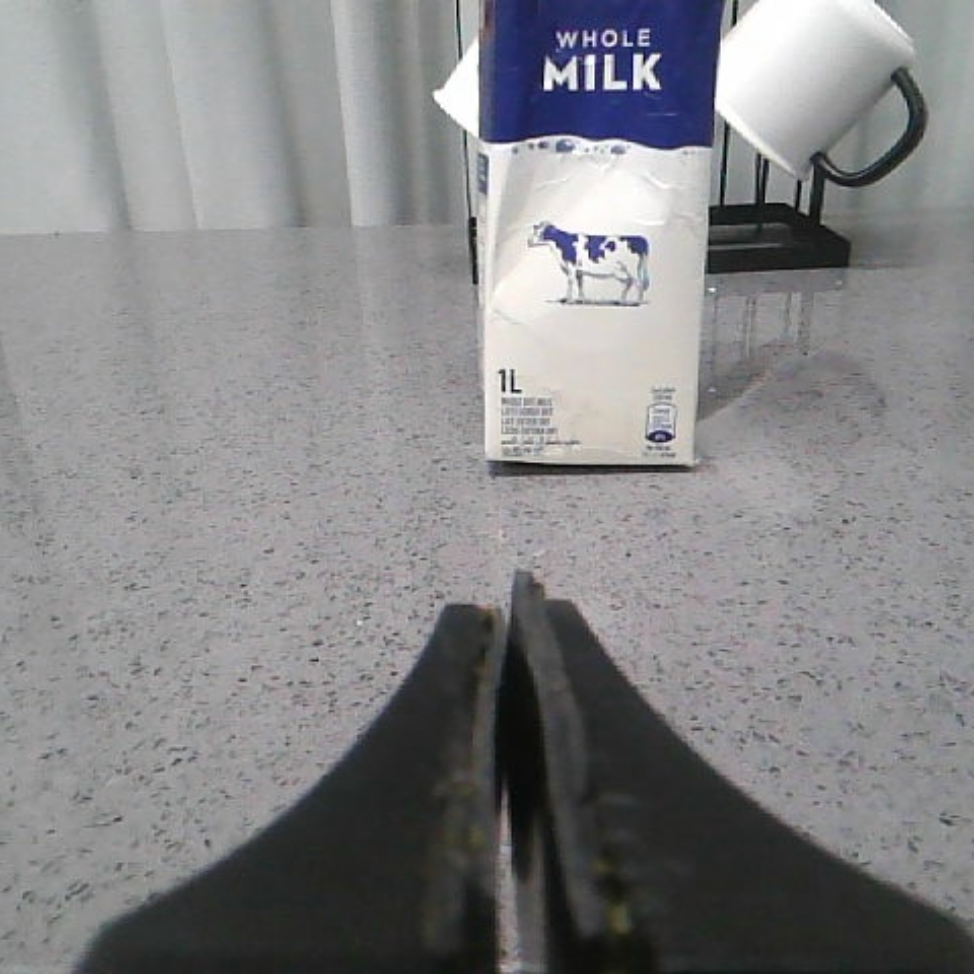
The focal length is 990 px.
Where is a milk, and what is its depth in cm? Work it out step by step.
Pixel: (597, 86)
Opposite edges: (479, 229), (706, 233)
Span in the image = sqrt((706 - 479)^2 + (233 - 229)^2) = 227 px
True span: about 7.3 cm
Distance = focal length * true span / span in the image = 990 * 7.3 / 227 = 31.8 cm
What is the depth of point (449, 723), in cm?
8.8
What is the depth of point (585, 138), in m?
0.311
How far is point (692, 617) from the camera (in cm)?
27.3
